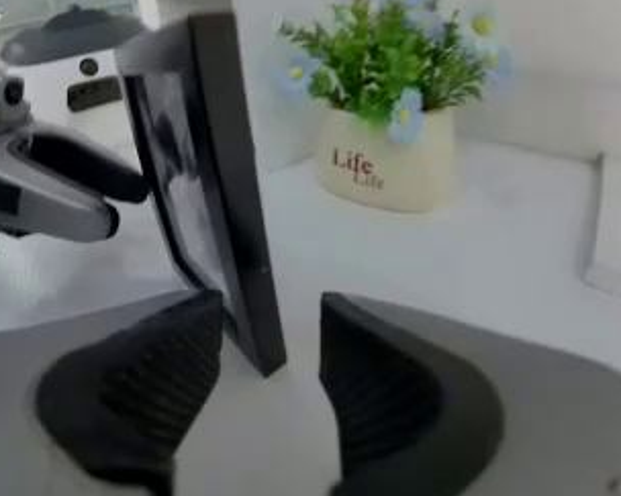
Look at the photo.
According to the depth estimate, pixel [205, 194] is 0.12 m from the camera.
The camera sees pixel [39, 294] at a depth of 0.20 m.
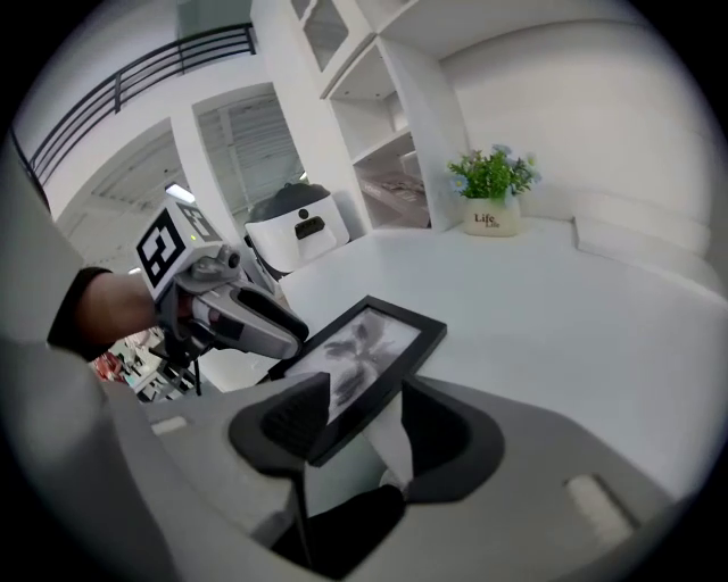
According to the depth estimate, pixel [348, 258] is 0.45 m from the camera.
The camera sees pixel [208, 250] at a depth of 0.13 m.
